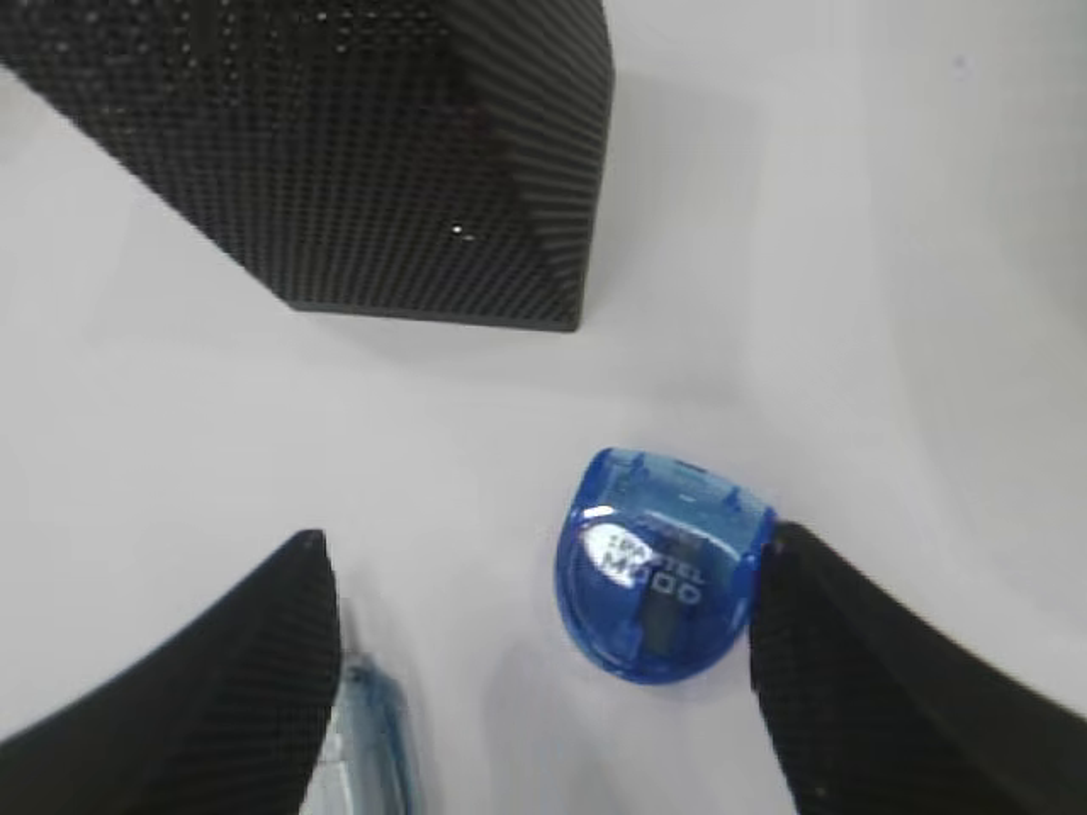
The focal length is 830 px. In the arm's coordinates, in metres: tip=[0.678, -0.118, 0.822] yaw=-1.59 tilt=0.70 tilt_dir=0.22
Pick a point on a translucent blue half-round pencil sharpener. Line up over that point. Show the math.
Translucent blue half-round pencil sharpener: at (659, 566)
Going straight down, the gripper lands at: (571, 558)
Offset right in the picture ~ 0.016 m
Offset up in the picture ~ -0.002 m
Picture right, in the arm's axes = (cos(yaw), sin(yaw)) = (cos(-1.59), sin(-1.59)) = (-0.019, -1.000)
Picture up, in the arm's axes = (-sin(yaw), cos(yaw)) = (1.000, -0.019)
Move = offset right * picture right + offset up * picture up = 0.016 * (-0.019, -1.000) + (-0.002) * (1.000, -0.019) = (-0.002, -0.016) m
Target = tip + move = (0.678, -0.118) + (-0.002, -0.016) = (0.676, -0.134) m
Distance to move = sqrt((-0.002)**2 + (-0.016)**2) = 0.016 m
Lined up before moving (within 0.02 m)? 0.016 < 0.02, so yes
